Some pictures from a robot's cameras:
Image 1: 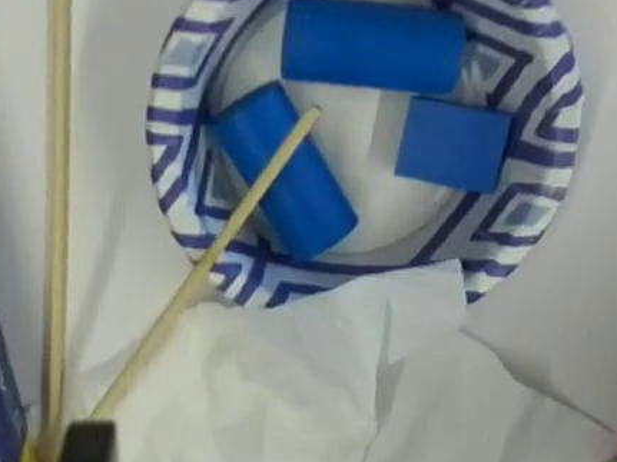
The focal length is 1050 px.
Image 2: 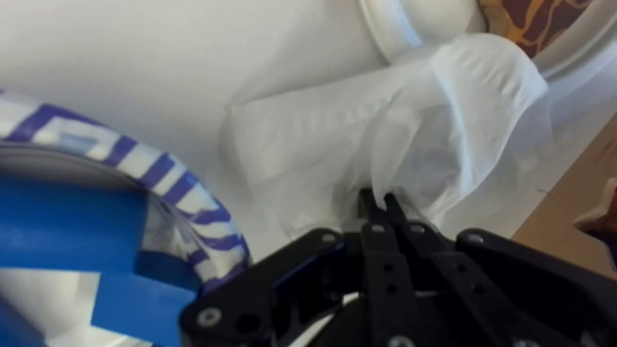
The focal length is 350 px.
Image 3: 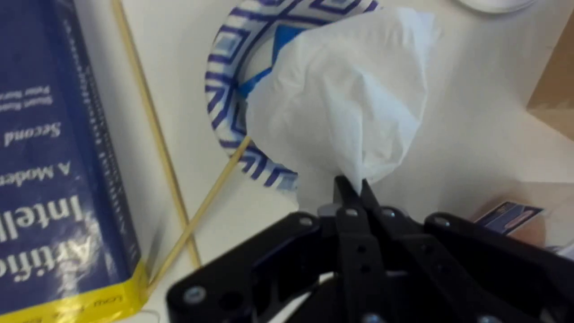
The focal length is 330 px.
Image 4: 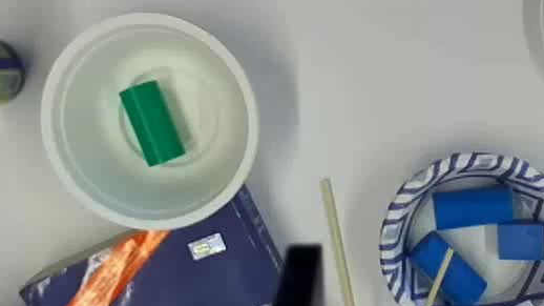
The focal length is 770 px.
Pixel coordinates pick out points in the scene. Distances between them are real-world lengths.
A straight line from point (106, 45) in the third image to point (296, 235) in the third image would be 8 inches long.
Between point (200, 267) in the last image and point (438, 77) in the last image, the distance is 9 inches.
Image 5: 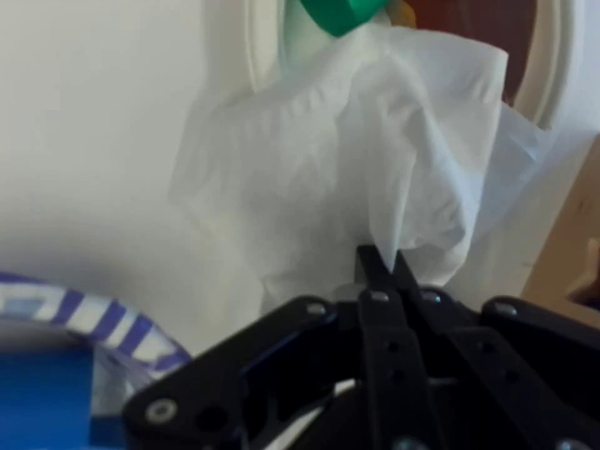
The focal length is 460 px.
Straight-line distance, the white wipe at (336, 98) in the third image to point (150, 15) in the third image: 7 inches.
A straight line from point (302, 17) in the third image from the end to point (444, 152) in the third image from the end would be 7 inches long.
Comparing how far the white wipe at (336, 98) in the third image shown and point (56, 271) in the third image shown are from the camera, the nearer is the white wipe at (336, 98) in the third image shown.
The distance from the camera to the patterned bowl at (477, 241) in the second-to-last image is 24 inches.
